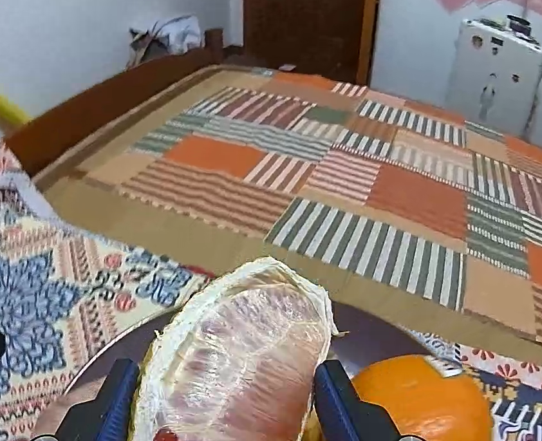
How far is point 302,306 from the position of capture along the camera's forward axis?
0.132 metres

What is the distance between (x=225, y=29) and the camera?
2.497 m

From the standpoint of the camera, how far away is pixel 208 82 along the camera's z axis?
110.2 cm

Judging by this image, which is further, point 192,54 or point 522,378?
point 192,54

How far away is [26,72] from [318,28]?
1.801 meters

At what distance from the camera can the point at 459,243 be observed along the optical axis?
0.589m

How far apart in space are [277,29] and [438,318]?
2.452m

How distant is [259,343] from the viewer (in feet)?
0.381

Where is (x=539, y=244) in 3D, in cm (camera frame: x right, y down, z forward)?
(49.4, 2.6, 60.7)

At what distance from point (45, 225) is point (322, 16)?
2456mm

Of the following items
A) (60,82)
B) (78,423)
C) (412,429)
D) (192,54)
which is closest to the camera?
(78,423)

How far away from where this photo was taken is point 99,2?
4.590 ft

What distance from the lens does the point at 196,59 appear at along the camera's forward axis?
1.137 meters

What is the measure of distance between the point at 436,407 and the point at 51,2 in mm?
1622

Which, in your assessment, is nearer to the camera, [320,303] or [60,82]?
[320,303]

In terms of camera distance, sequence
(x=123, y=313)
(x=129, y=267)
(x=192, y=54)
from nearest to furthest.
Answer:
(x=123, y=313), (x=129, y=267), (x=192, y=54)

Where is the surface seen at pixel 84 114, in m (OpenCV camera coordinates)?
(-0.386, -0.236, 0.763)

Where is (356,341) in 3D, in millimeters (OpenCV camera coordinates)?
(43, 58, 188)

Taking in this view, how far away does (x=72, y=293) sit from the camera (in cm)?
22.8

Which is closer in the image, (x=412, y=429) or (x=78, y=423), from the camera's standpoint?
(x=78, y=423)

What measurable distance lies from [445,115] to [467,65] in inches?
20.31

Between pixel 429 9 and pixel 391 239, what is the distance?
5.026 ft

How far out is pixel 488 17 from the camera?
57.37 inches
